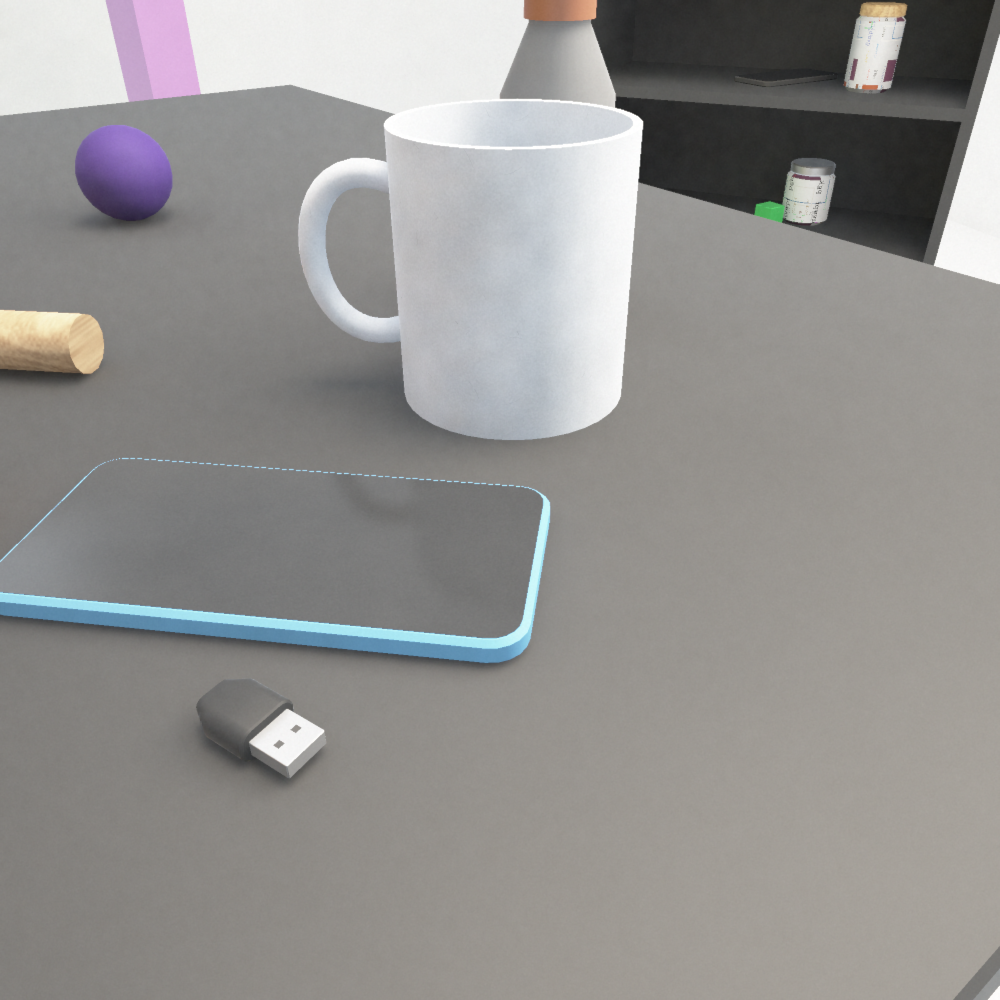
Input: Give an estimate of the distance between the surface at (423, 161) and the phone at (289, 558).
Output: 13.2 cm
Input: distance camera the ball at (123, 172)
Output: 51.4 cm
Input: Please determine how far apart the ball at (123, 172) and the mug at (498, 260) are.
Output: 35.0 cm
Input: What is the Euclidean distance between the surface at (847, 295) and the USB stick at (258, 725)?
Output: 36.9 cm
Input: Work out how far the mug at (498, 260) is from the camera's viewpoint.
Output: 27.7 cm
